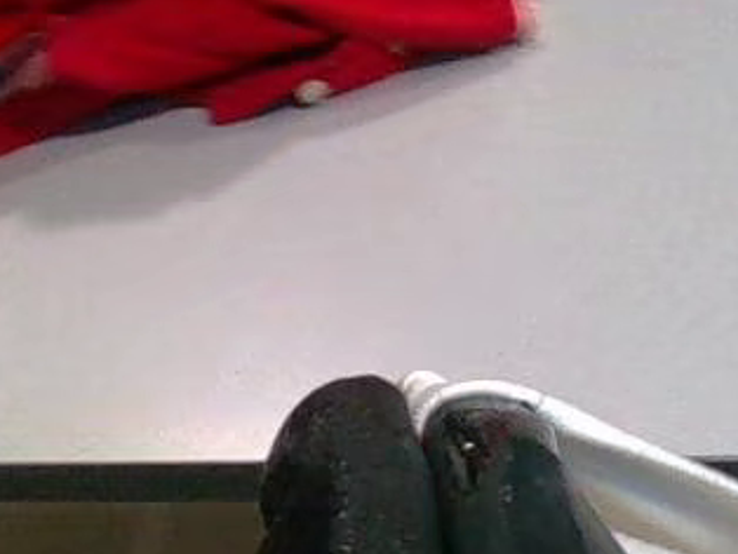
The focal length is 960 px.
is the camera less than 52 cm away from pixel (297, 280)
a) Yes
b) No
a
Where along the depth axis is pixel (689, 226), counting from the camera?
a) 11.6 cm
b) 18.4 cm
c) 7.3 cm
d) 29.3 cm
d
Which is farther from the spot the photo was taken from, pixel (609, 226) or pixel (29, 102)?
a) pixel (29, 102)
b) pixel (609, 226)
a
